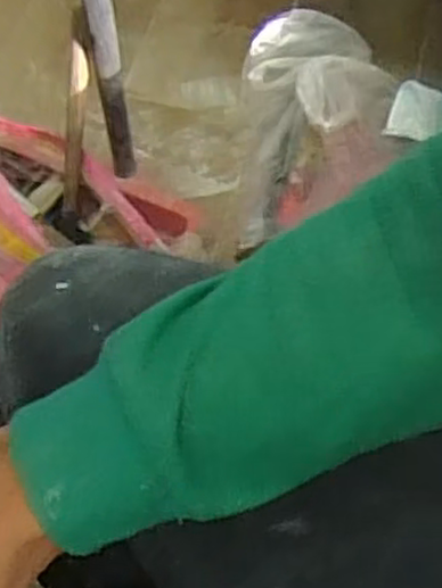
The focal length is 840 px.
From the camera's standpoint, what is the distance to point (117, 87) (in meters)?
0.939

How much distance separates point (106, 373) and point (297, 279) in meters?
0.078

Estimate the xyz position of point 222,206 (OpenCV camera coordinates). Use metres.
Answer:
(0.001, -0.117, 1.138)

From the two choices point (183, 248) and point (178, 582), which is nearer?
point (178, 582)

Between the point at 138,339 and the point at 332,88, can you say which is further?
the point at 332,88

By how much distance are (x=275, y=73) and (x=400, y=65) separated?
62.5cm

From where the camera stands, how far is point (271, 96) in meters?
0.843

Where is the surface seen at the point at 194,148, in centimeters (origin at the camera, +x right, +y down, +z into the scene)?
(-3.9, -20.4, 119.1)

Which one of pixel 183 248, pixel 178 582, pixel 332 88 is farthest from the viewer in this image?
pixel 183 248

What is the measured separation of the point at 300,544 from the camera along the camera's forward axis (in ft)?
1.223

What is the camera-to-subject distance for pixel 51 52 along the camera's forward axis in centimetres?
129.9

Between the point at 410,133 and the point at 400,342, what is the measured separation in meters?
0.541

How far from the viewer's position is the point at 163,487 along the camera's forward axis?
299mm

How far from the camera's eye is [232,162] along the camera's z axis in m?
1.181

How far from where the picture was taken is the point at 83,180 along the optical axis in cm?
101.9

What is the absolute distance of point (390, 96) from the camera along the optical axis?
85.0 cm

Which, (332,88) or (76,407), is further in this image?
(332,88)

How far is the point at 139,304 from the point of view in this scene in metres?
0.422

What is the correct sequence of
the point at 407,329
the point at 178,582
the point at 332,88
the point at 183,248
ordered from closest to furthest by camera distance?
the point at 407,329 → the point at 178,582 → the point at 332,88 → the point at 183,248

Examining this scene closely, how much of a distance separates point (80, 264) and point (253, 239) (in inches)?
14.32

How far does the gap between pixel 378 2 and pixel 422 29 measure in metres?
0.079

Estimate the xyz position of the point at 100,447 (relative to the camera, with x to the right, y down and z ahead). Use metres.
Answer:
(-0.043, 0.055, 0.294)

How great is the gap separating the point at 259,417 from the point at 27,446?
0.085 m
